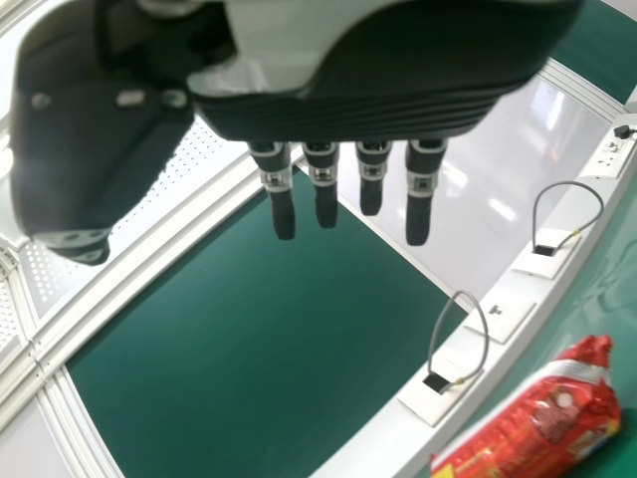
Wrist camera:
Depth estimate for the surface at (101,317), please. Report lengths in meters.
0.615 meters or so.
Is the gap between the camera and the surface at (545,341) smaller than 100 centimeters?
yep
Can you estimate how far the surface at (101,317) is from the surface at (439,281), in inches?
About 25.0 inches.
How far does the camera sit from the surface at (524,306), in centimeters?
Looks like 54.0 centimeters.
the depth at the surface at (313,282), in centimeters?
64.8 centimeters, roughly.
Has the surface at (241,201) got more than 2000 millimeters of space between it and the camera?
nope
